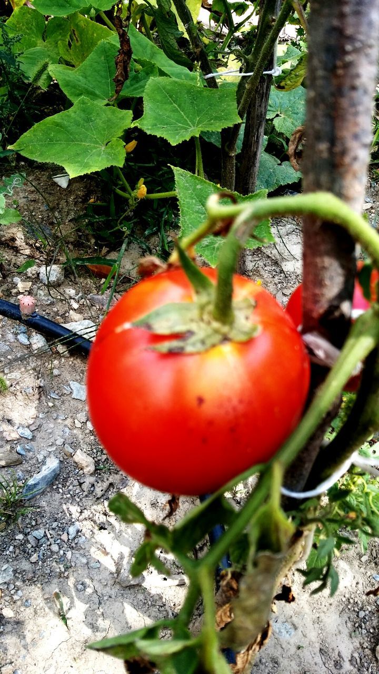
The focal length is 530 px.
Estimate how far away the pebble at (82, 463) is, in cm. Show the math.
Opposite edges: (75, 452), (94, 472)
Actual size ≈ 2.6 cm
Apparent size = √((94 − 75)² + (472 − 452)²) = 28 px
Depth = focal length × actual size ÷ apparent size = 530 × 2.6 ÷ 28 = 49.2 cm
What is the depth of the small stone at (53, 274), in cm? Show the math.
Opposite edges: (38, 275), (64, 275)
Actual size ≈ 3.2 cm
Apparent size = 64 − 38 = 26 px
Depth = focal length × actual size ÷ apparent size = 530 × 3.2 ÷ 26 = 65.2 cm
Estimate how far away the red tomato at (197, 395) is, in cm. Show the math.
Opposite edges: (180, 267), (180, 496)
Actual size ≈ 7.1 cm
Apparent size = 496 − 267 = 229 px
Depth = focal length × actual size ÷ apparent size = 530 × 7.1 ÷ 229 = 16.4 cm
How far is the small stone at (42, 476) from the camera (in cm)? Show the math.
Opposite edges: (58, 459), (24, 499)
Actual size ≈ 4.8 cm
Apparent size = √((58 − 24)² + (499 − 459)²) = 52 px
Depth = focal length × actual size ÷ apparent size = 530 × 4.8 ÷ 52 = 48.9 cm
